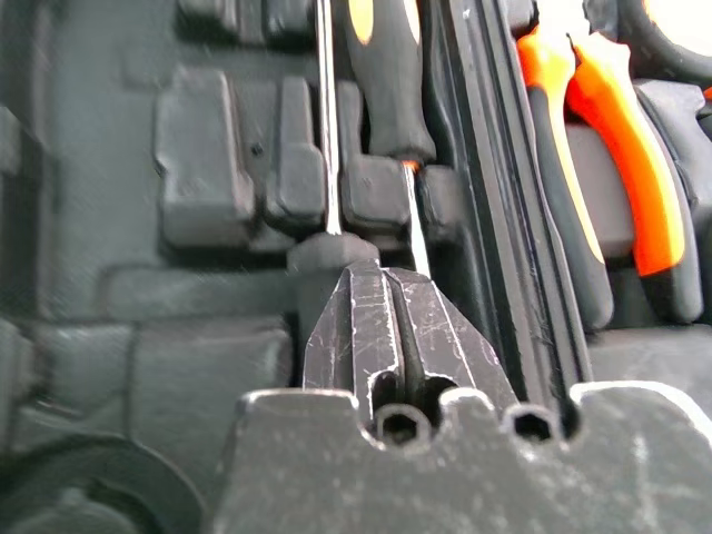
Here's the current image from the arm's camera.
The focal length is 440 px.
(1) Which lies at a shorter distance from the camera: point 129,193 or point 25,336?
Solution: point 25,336
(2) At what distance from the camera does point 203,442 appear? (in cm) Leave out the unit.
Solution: 9.4
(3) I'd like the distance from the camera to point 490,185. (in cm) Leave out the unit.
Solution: 12.4
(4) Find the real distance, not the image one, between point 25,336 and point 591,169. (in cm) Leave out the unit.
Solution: 16.5
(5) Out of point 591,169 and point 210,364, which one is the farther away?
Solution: point 591,169
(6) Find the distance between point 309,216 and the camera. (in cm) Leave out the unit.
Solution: 11.4
